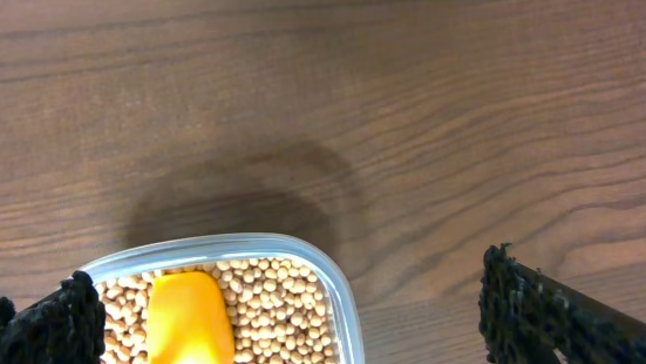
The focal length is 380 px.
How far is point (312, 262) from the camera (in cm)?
18.7
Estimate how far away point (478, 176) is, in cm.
25.5
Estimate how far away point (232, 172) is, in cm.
25.7
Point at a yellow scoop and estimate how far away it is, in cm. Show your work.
Position in the image: (190, 331)
Edges: (147, 325), (230, 325)
Size in the image = 230 - 147 = 83 px
Actual size ~ 4.2 cm
Distance = focal length * actual size / size in the image = 380 * 4.2 / 83 = 19.2 cm
